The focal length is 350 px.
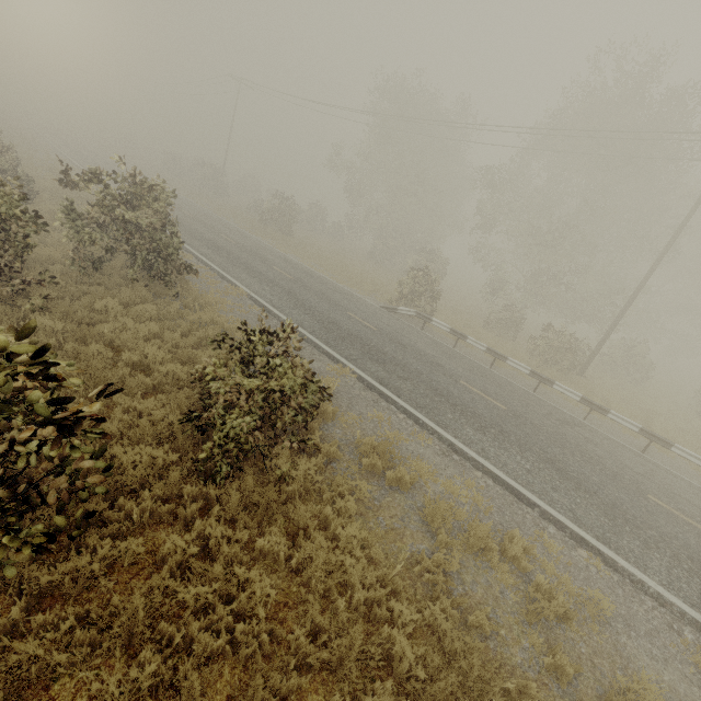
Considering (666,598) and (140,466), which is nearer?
(140,466)

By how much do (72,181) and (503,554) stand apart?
14.0 meters

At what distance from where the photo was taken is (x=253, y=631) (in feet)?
13.3

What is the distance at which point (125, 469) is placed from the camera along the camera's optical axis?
5.19 metres

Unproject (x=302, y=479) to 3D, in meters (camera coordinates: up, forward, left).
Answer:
(-2.27, 6.19, 0.84)

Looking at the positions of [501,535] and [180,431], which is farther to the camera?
[501,535]

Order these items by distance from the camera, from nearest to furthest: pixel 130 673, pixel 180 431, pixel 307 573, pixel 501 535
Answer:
pixel 130 673, pixel 307 573, pixel 180 431, pixel 501 535

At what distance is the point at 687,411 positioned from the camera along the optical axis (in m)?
20.3

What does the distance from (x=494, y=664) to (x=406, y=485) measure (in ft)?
9.18

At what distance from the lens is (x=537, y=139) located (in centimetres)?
2741

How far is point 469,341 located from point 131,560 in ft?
48.4

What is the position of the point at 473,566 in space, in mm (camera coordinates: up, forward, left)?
(-3616, 5859, -2060)

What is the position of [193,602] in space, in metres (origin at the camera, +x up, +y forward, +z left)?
(-2.91, 4.04, 1.81)

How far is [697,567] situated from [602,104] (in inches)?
1009

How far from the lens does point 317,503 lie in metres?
6.21

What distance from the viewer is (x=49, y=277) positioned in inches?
341

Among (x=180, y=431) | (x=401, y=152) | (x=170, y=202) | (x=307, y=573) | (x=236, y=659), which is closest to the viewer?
(x=236, y=659)

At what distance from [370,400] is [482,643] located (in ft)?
19.5

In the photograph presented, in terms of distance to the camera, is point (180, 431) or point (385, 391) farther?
point (385, 391)

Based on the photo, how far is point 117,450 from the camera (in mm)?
5164

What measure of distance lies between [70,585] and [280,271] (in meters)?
16.2

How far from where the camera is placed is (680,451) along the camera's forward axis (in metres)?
11.9

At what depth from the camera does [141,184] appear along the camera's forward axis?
10242 millimetres
